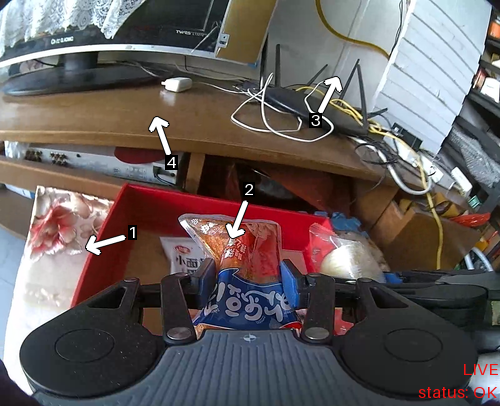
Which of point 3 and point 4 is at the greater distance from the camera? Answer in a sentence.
Of the two, point 3 and point 4, the farther is point 3.
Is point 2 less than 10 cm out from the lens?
Nope.
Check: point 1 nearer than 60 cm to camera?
Yep.
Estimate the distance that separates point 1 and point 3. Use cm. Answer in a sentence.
The vector from point 1 to point 3 has a length of 73.5 cm.
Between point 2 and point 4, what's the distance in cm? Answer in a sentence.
The vector from point 2 to point 4 has a length of 22.9 cm.
